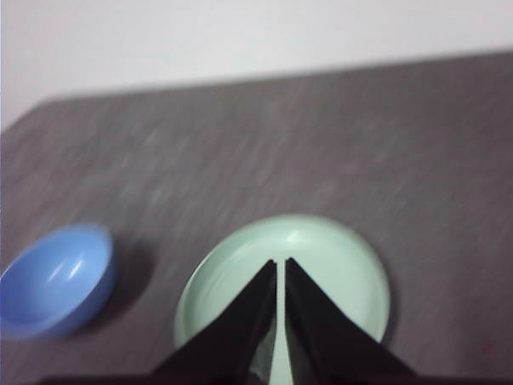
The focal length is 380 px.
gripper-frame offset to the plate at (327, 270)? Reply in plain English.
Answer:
Go 5.1 centimetres to the right, 16.3 centimetres down and 23.7 centimetres forward.
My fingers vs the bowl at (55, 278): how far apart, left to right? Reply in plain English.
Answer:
Close to 27.1 centimetres to the left.
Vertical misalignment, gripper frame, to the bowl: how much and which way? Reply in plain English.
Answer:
Moving 20.9 centimetres down aligns it.
